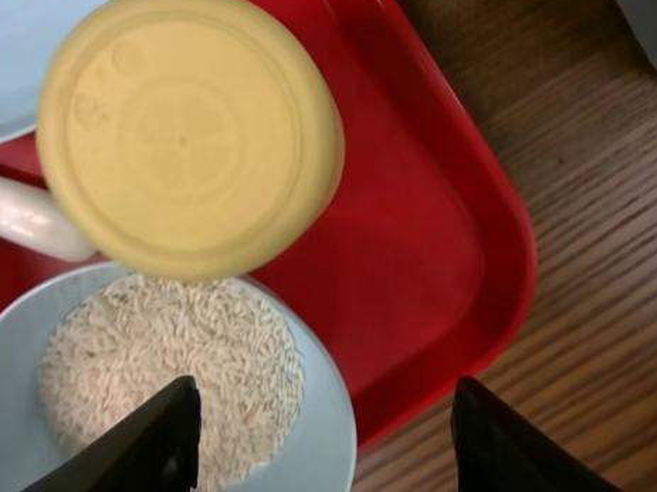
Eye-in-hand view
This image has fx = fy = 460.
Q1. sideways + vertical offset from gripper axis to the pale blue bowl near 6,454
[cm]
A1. 10.2 cm to the left, 5.4 cm down.

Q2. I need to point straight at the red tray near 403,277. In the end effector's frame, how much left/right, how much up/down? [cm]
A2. 2.9 cm to the right, 2.1 cm down.

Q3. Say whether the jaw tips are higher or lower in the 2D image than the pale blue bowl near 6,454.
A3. Higher.

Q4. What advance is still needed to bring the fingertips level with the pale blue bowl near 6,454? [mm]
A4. 29 mm.

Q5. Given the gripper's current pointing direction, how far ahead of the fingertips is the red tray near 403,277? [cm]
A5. 8.5 cm.

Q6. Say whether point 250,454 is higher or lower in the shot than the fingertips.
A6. Lower.

